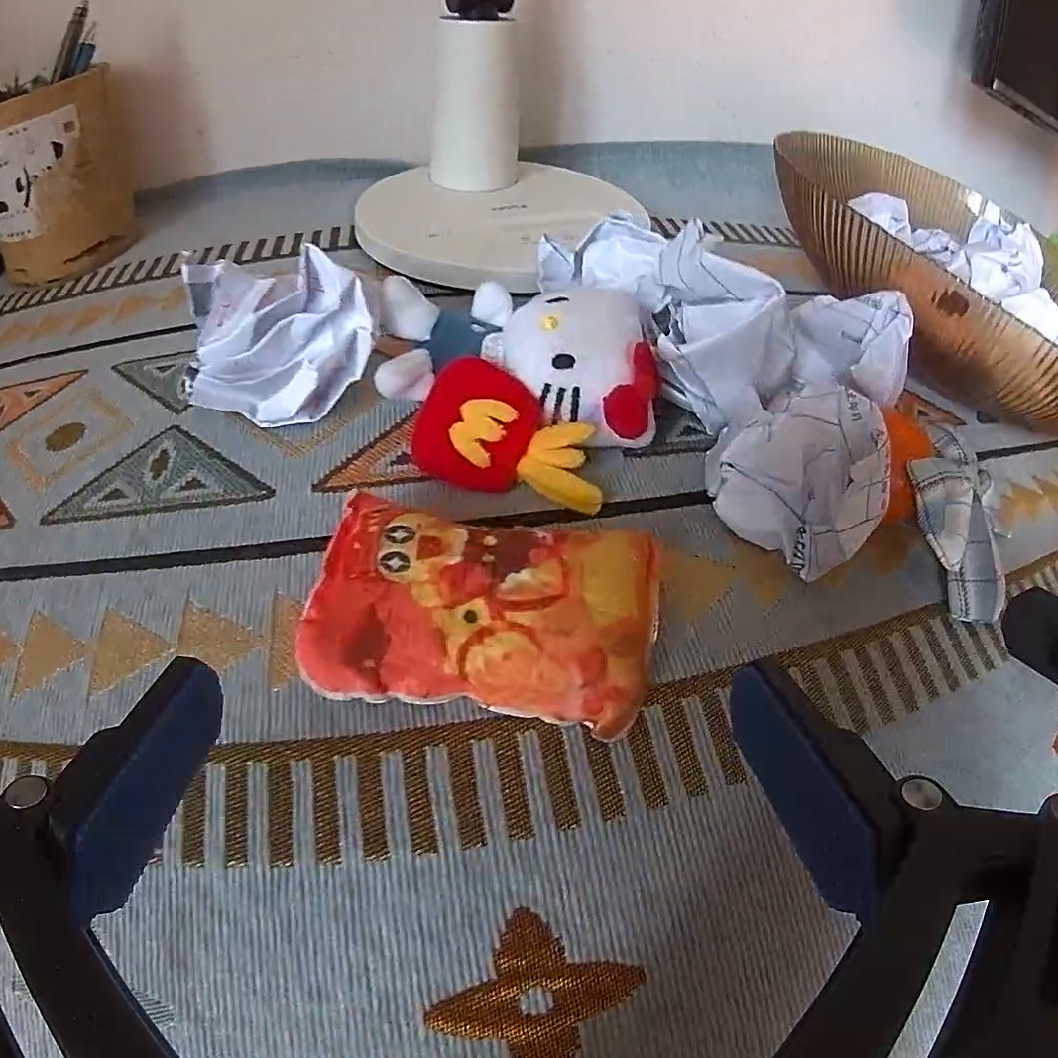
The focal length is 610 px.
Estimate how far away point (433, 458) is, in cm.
18.0
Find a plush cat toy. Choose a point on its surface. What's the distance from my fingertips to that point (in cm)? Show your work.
Where the fingertips would meet: pixel (471, 644), depth ≈ 13.1 cm
Plush cat toy: pixel (575, 345), depth ≈ 17.7 cm
Forward = object depth - fingertip depth = 17.7 - 13.1 = 4.6 cm
Right of the fingertips ≈ 3.1 cm
Down from the fingertips ≈ -7.7 cm
Distance = √(forward² + right² + down²) = √(4.6² + 3.1² + (-7.7)²) = 9.5 cm
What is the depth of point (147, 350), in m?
0.24
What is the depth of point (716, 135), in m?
0.38
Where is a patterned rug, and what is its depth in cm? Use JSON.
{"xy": [459, 905], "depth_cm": 10.7}
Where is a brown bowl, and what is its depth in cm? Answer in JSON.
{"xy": [977, 354], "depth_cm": 17.4}
